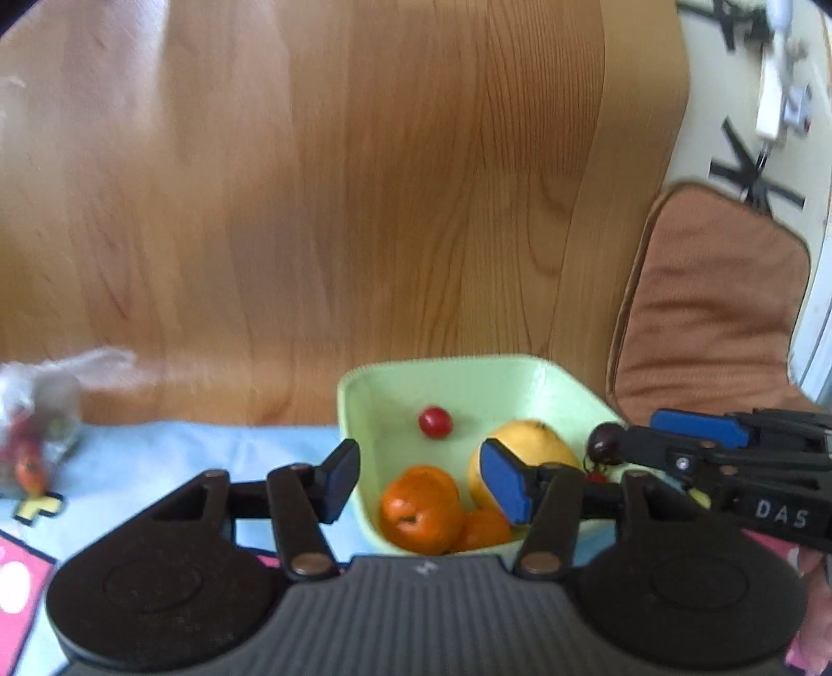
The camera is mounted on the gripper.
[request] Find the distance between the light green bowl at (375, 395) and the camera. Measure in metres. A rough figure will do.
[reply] 0.28 metres
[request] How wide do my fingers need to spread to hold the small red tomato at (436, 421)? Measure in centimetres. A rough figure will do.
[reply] 2 centimetres
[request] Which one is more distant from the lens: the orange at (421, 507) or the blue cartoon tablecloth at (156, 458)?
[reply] the blue cartoon tablecloth
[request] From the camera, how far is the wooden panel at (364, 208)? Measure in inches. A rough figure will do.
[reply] 10 inches
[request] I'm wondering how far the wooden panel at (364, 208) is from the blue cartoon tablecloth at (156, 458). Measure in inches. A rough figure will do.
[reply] 10 inches
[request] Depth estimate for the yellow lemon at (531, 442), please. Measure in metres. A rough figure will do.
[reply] 0.20 metres
